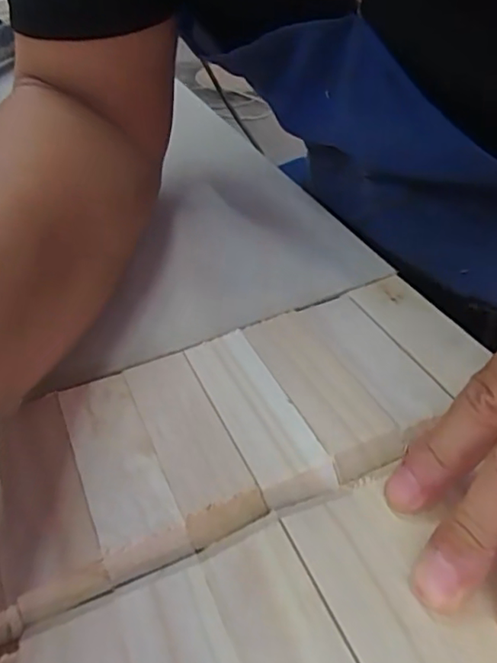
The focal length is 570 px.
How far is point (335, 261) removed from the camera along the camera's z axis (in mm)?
332

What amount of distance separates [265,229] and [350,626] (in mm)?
244

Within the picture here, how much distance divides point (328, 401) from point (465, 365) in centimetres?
6.2

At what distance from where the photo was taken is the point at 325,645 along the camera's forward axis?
0.169 m

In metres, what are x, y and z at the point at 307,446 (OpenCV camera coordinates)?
(0.023, 0.045, 0.225)

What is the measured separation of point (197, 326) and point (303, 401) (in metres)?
0.076

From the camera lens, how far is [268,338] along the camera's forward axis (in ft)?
0.903

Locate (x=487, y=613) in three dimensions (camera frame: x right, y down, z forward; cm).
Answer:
(7.2, 8.5, 17.6)

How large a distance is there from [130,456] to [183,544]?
42 mm

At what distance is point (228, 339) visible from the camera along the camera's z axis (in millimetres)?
275

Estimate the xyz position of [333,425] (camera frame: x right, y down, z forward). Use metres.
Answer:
(0.034, 0.038, 0.231)

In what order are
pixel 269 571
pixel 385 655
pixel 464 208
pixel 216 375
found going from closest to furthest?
pixel 385 655
pixel 269 571
pixel 216 375
pixel 464 208

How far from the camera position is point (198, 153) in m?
0.427

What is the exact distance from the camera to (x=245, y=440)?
0.754 ft

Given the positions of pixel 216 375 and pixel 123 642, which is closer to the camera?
pixel 123 642

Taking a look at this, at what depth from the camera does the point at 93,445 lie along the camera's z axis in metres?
0.230

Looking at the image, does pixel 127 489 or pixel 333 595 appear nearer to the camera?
pixel 333 595

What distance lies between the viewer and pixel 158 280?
12.76 inches

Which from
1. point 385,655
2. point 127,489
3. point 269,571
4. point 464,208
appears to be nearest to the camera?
point 385,655

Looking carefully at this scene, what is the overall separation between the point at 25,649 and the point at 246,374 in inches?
5.20

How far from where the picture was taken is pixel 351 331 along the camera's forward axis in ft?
0.907

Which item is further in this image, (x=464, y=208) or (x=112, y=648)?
(x=464, y=208)

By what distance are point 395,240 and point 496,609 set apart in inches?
8.60
